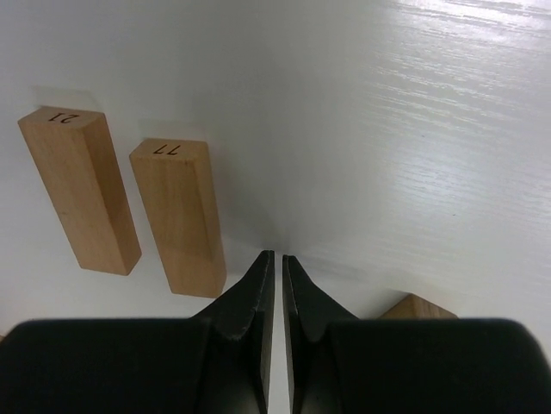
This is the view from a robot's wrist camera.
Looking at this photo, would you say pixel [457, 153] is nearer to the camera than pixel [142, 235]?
Yes.
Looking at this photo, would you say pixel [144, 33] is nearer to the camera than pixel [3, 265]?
Yes.
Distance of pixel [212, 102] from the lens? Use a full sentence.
Pixel [212, 102] sits 4.5 in from the camera.
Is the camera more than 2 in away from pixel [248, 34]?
Yes.
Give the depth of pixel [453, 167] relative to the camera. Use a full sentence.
From where the picture was taken, pixel [453, 167] is about 4.6 in away.
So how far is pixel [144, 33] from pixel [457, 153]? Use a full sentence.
The actual distance between pixel [144, 33] and pixel [457, 153] is close to 4.3 in.
